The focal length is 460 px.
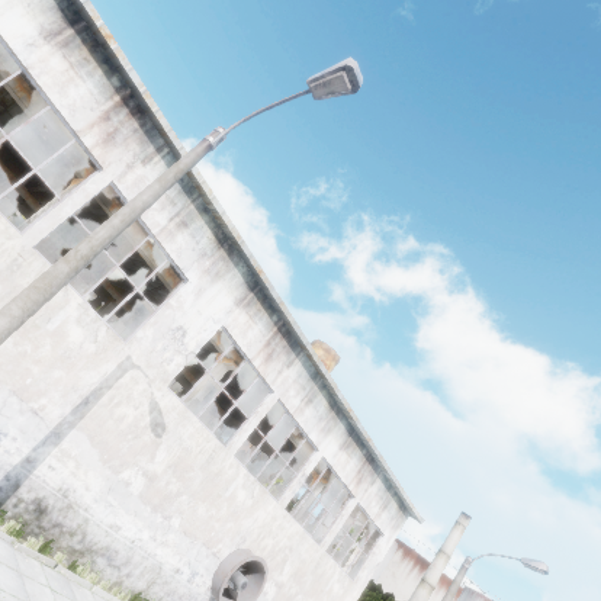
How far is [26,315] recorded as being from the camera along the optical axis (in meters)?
6.64

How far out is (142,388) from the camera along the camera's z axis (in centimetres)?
1332

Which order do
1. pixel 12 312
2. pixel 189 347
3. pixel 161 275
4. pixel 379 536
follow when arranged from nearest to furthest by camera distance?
pixel 12 312 < pixel 189 347 < pixel 161 275 < pixel 379 536

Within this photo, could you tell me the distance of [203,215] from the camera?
13.6 meters

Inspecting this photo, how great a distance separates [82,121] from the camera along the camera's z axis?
10645mm

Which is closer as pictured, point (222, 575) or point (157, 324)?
point (157, 324)

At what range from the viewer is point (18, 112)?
18963mm

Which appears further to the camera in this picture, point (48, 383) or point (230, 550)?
point (230, 550)

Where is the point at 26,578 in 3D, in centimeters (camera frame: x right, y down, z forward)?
(-636, 641, 1023)

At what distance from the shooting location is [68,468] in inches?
481

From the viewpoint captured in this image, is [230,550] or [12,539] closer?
[12,539]

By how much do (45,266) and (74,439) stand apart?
4860 mm

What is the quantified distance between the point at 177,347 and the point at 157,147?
19.4ft

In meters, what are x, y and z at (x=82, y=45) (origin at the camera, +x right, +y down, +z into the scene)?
(-5.28, -6.14, 10.30)

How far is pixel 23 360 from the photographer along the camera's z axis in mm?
10830

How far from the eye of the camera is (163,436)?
14.2 m

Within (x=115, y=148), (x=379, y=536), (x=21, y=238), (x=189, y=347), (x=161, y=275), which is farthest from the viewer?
(x=379, y=536)

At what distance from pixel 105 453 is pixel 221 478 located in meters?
4.66

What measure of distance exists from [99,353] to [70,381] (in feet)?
3.34

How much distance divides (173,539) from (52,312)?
887 cm

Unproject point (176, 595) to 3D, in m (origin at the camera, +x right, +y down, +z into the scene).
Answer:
(-4.35, 10.04, 15.83)

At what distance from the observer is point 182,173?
8.05m

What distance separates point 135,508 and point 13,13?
13628mm
